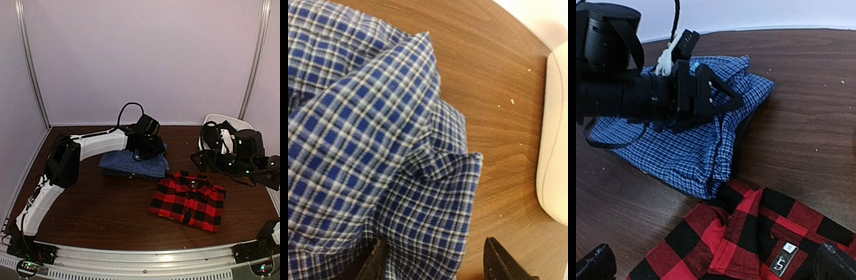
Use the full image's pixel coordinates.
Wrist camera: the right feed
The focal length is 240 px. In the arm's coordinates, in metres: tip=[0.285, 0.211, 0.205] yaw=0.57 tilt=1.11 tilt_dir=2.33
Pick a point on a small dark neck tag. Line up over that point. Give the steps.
Small dark neck tag: pixel (782, 259)
Spot straight below the gripper: (775, 276)
Error right in the picture ≈ 0.010 m
Error up in the picture ≈ 0.017 m
Picture right, in the arm's axes = (cos(yaw), sin(yaw)) = (cos(0.57), sin(0.57)) = (0.842, 0.540)
Picture up, in the arm's axes = (-sin(yaw), cos(yaw)) = (-0.540, 0.842)
Move = error right × picture right + error up × picture up = 0.010 × (0.842, 0.540) + 0.017 × (-0.540, 0.842) = (-0.001, 0.020) m
Goal = tip + move = (0.285, 0.211) + (-0.001, 0.020) = (0.284, 0.231) m
Distance to move = √((-0.001)² + 0.020²) = 0.02002 m
Lined up already (within 0.02 m)? 0.02002 ≥ 0.02, so no
